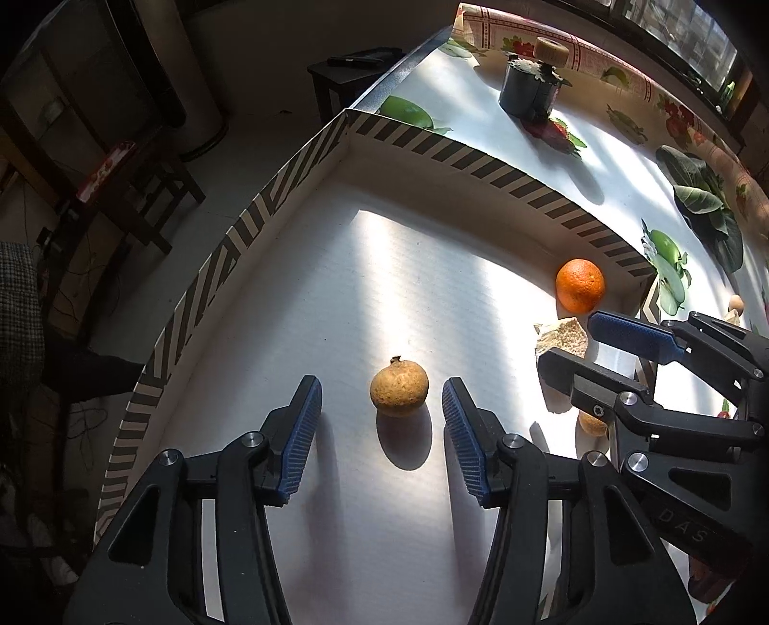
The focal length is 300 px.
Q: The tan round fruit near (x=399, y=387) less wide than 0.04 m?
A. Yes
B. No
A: A
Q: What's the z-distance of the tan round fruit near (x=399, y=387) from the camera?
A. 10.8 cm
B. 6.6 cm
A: A
